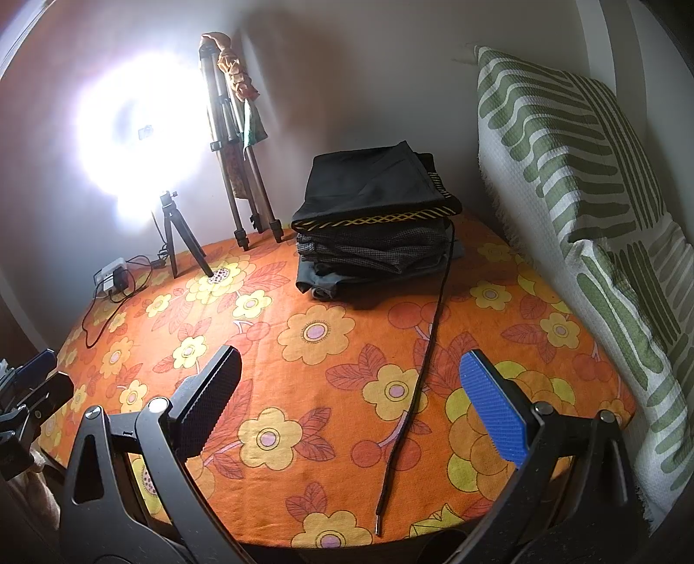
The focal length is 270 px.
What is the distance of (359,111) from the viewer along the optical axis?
50.3cm

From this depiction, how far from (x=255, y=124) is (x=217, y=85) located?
0.128 metres

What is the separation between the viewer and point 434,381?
10.23 inches

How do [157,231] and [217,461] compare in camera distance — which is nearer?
[217,461]

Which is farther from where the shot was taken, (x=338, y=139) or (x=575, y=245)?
(x=338, y=139)

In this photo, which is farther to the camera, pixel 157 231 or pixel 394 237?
pixel 157 231

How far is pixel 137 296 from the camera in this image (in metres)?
0.501

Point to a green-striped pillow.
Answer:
(586, 217)

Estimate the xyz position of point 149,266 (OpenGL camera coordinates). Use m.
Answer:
(-0.583, 0.024, -0.627)

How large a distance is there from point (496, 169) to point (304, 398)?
535 mm

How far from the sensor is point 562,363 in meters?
0.232

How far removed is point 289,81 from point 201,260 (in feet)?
1.385

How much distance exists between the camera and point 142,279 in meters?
0.570

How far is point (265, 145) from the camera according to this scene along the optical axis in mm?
526

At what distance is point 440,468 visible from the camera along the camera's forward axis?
0.183 metres

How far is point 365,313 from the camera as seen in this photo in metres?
0.360

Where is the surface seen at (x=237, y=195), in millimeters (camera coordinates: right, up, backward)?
(-246, 177, -539)

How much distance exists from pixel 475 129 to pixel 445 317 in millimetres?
487

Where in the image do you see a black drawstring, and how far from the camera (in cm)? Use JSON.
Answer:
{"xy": [429, 348], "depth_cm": 29.6}
